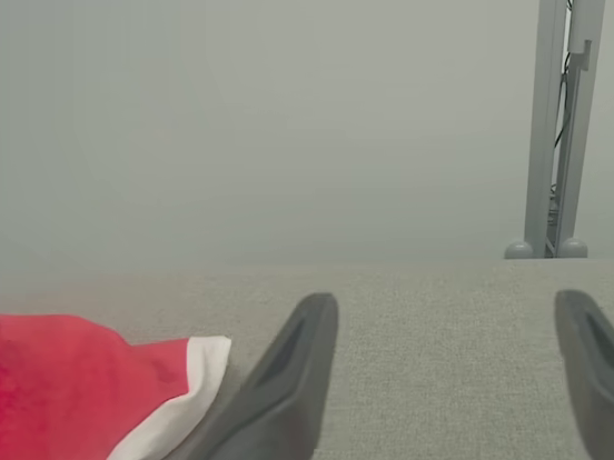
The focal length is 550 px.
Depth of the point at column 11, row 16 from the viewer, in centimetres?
73.0cm
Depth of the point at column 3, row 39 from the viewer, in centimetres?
74.7cm
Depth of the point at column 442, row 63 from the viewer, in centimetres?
62.8cm
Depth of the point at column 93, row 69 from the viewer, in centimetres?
73.7cm
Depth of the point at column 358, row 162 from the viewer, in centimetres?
70.7cm
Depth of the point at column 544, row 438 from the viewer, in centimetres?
24.5cm
